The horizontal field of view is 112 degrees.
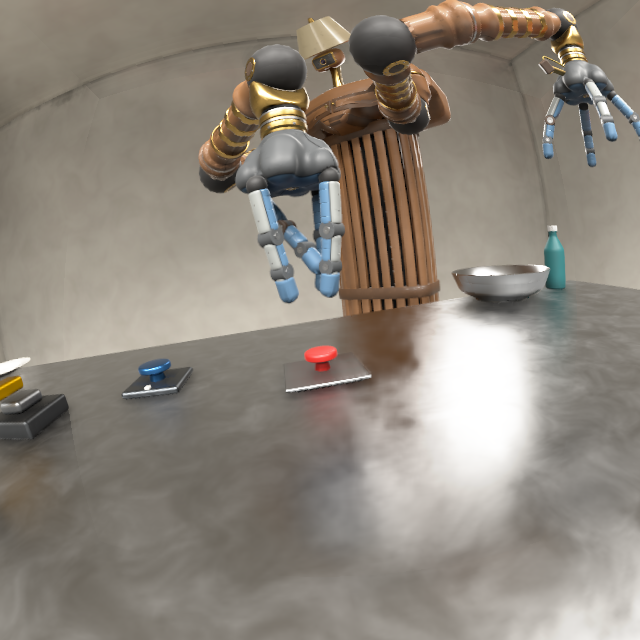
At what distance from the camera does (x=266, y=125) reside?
0.340m

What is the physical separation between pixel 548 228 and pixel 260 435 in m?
0.964

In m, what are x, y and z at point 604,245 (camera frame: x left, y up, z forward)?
(-3.074, 0.805, 2.524)

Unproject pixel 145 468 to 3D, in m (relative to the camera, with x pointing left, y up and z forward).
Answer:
(0.161, -0.137, 0.251)

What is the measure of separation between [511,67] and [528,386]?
4955 mm

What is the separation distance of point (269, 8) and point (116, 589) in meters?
3.687

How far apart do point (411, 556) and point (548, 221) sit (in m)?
4.508

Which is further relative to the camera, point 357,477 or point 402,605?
point 357,477

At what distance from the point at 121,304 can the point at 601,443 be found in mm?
3531

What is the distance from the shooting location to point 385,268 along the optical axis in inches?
42.14

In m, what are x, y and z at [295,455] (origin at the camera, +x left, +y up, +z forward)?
(0.021, -0.116, 0.262)

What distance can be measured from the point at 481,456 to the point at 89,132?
4067 mm

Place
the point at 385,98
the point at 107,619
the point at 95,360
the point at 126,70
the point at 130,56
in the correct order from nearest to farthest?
the point at 107,619 → the point at 385,98 → the point at 95,360 → the point at 130,56 → the point at 126,70

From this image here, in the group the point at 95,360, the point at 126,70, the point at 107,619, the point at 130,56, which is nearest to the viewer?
the point at 107,619

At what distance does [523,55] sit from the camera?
2.656 meters

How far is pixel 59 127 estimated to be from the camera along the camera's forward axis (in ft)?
7.890

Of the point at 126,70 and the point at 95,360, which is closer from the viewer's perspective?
the point at 95,360

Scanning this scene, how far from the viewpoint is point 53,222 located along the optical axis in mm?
2615

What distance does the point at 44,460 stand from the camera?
0.822 ft

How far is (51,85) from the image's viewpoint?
2.062 m

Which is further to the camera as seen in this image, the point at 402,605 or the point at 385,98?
the point at 385,98

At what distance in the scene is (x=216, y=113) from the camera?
268.9 cm

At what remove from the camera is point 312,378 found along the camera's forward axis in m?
0.413
